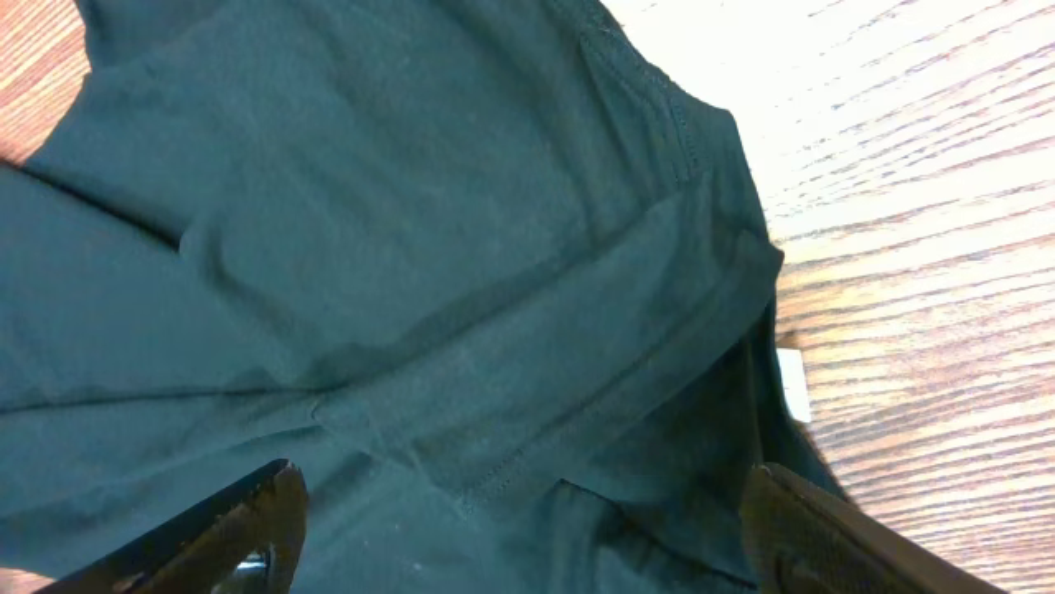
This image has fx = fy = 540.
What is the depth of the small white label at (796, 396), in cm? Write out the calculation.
Actual size: about 2.7 cm
Endpoints: (788, 348), (801, 423)
Size in the image = sqrt((801 - 788)^2 + (423 - 348)^2) = 76 px
Distance from the camera = focal length * actual size / size in the image = 540 * 2.7 / 76 = 19.2 cm
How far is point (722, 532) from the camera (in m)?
0.196
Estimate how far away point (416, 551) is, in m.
0.241
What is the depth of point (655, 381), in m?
0.197
